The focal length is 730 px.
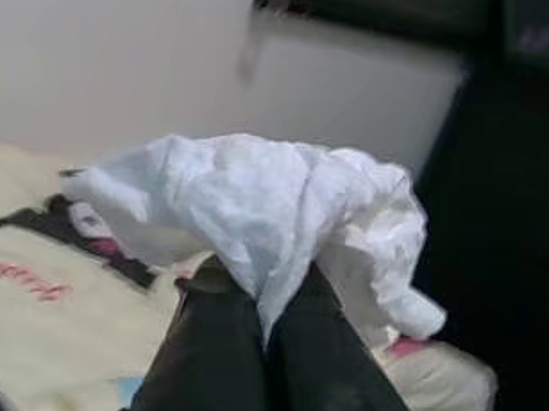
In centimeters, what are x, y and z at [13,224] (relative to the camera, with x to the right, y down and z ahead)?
(-30.2, 2.2, 81.0)

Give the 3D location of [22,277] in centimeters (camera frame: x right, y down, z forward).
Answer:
(-26.6, 7.7, 74.1)

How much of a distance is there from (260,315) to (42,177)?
863mm

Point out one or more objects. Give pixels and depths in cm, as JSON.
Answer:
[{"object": "scrunched white tissue", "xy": [265, 204], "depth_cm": 9.5}]

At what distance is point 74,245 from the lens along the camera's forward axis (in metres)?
0.828

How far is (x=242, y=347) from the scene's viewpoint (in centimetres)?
7.5

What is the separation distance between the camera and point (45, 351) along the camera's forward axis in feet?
2.096

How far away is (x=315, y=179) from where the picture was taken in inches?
3.92

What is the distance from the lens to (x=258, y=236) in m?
0.091

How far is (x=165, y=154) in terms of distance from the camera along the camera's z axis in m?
0.108

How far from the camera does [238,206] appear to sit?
0.095 m

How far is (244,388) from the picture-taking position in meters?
0.071

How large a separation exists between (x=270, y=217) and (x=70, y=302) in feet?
2.239
